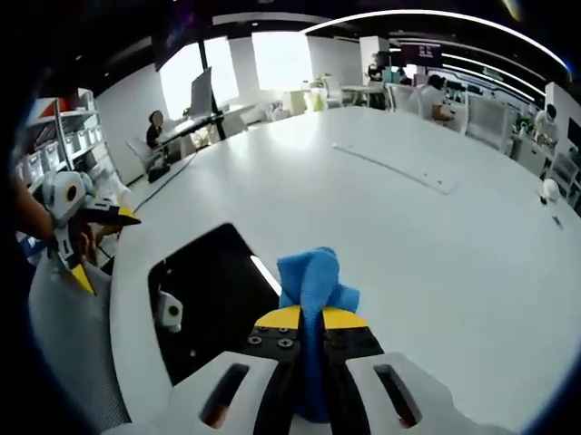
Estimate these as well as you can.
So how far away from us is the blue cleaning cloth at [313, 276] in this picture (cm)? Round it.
11 cm
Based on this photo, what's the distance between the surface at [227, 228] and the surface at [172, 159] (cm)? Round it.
236 cm
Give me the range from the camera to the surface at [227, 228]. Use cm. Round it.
26 cm
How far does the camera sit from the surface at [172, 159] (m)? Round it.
1.88 m
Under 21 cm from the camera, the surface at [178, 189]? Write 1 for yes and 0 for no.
0
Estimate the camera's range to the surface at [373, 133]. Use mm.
514 mm
